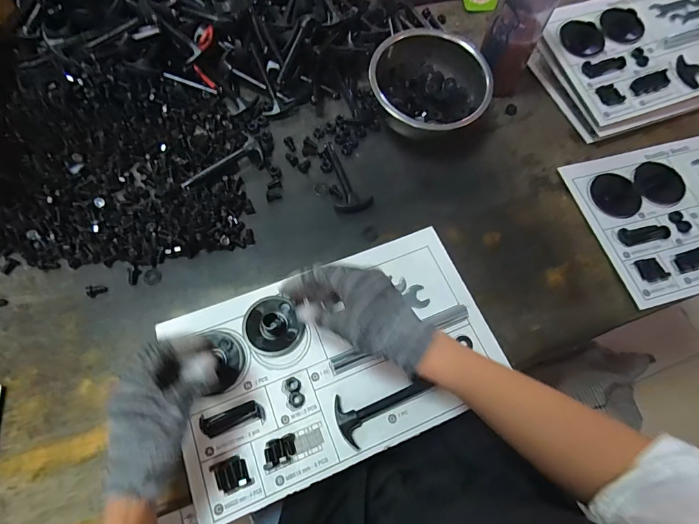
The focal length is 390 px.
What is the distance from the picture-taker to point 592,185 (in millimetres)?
568

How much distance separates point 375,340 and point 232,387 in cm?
18.7

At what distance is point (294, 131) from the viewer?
0.591 m

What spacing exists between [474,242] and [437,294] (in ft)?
0.335

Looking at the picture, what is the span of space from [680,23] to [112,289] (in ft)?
3.111

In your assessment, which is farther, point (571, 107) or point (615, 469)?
point (571, 107)

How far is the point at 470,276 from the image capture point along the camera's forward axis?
0.503m

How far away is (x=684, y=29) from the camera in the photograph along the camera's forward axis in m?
0.627

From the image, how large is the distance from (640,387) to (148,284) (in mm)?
1476

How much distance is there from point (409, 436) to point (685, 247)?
0.459 m

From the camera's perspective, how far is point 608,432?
0.328 m

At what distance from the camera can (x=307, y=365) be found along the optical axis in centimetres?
45.0

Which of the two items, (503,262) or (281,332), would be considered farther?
(503,262)

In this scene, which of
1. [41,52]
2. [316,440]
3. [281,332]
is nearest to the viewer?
[316,440]

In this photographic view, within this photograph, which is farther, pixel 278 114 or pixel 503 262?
pixel 278 114

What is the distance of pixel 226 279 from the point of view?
49.5cm

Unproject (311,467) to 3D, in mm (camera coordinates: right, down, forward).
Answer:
(-40, 217, 408)

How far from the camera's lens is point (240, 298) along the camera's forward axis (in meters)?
0.478

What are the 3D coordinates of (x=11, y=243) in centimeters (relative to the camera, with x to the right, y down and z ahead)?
(-42.5, -2.4, 48.8)

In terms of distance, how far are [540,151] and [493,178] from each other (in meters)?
0.092

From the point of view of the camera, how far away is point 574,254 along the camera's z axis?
524 mm

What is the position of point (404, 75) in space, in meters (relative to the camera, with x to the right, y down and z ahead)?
(0.086, -0.291, 0.604)

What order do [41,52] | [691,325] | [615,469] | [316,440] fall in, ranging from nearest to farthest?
1. [615,469]
2. [316,440]
3. [41,52]
4. [691,325]
